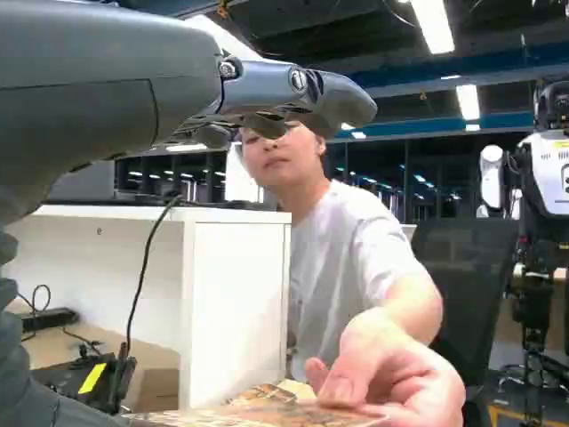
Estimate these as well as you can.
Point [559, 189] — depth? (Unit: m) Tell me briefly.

The range from the camera to point [559, 189] is 1.551 metres.

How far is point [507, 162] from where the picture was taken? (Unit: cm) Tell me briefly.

The estimated depth of point [507, 162] from the camera is 171.3 centimetres.

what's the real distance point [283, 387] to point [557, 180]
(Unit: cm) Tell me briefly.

The straight-line distance between point [283, 387] and point [557, 180] is 159.2 centimetres.

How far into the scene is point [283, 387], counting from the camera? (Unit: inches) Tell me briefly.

Seen from the camera, point [283, 387] lies at a depth of 18.3 inches.

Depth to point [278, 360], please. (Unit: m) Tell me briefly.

Point [278, 360] sits 0.500 metres from the camera.

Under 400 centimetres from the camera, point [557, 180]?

Yep.

